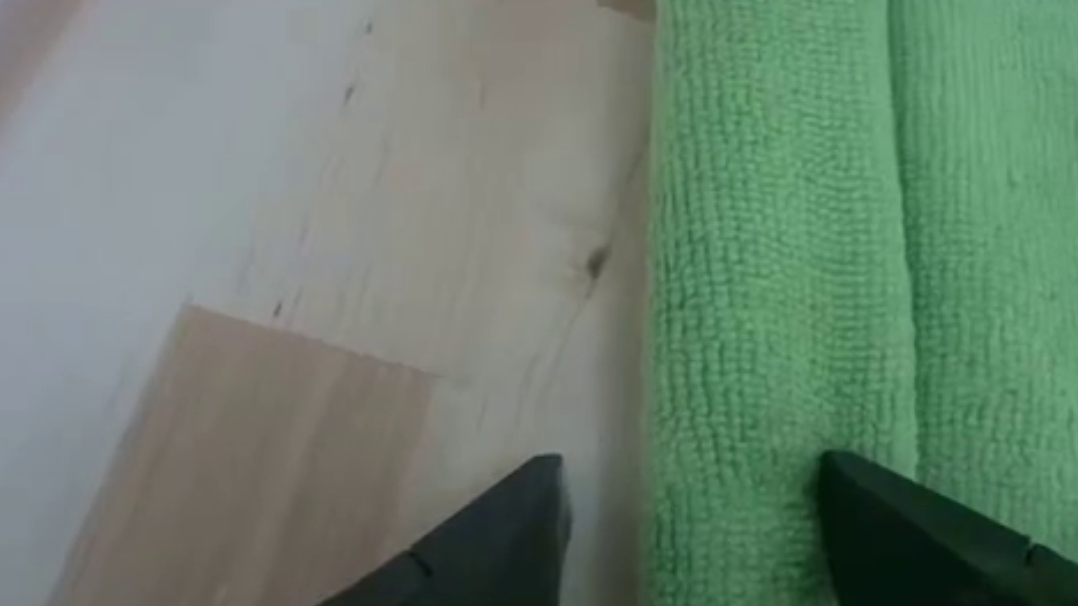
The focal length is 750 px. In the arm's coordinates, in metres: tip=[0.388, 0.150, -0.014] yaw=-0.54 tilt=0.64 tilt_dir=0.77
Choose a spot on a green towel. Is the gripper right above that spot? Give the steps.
Green towel: at (973, 298)
Going straight down, the gripper lands at: (692, 479)
Error right in the image ≈ 0.045 m
Error up in the image ≈ 0.028 m
Image right, in the arm's axes = (cos(yaw), sin(yaw)) = (cos(-0.54), sin(-0.54)) = (0.858, -0.514)
Image up, in the arm's axes = (-sin(yaw), cos(yaw)) = (0.514, 0.858)
Move = error right · image right + error up · image up = 0.045 · (0.858, -0.514) + 0.028 · (0.514, 0.858) = (0.053, 0.001) m
Target = tip + move = (0.388, 0.150) + (0.053, 0.001) = (0.441, 0.151) m
Distance to move = √(0.053² + 0.001²) = 0.053 m
Lined up (within 0.02 m)? 0.053 ≥ 0.02, so no
